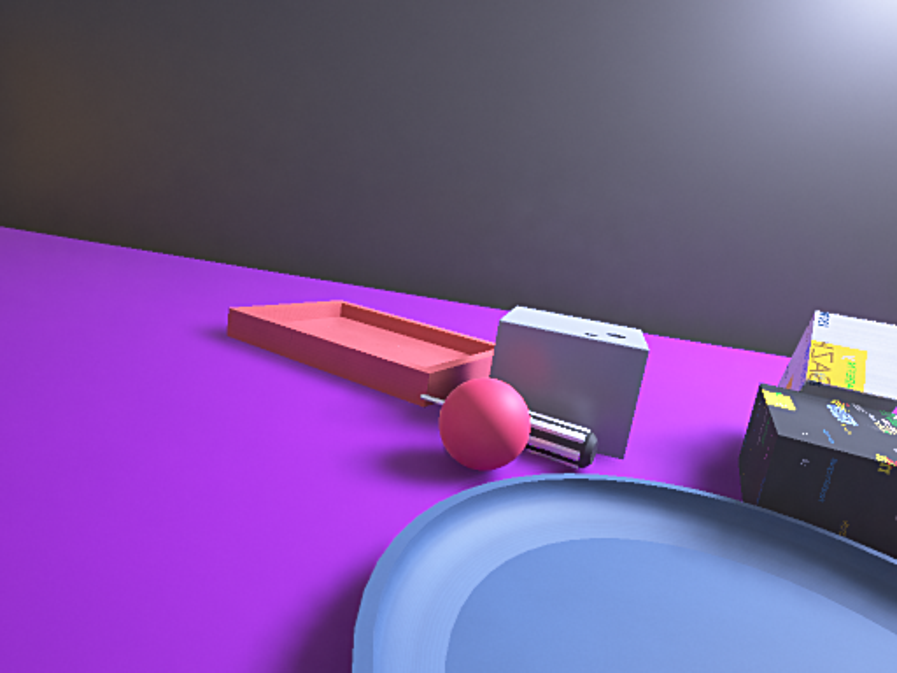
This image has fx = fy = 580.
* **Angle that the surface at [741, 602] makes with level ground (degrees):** 0 degrees
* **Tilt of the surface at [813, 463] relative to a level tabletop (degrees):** 90 degrees
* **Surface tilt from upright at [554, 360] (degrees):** 0 degrees
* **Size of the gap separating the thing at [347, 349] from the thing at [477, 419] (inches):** 2.2 inches
